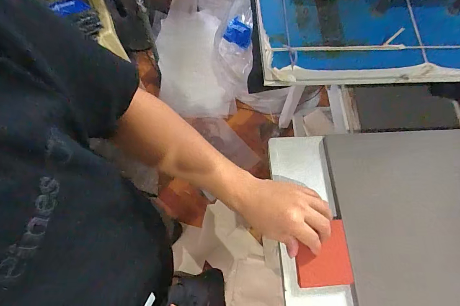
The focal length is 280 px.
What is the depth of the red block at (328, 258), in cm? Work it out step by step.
Opposite edges: (333, 219), (333, 286)
Actual span ≈ 10.0 cm
Span in the image = 286 - 219 = 67 px
Distance = focal length * actual span / span in the image = 280 * 10.0 / 67 = 41.8 cm
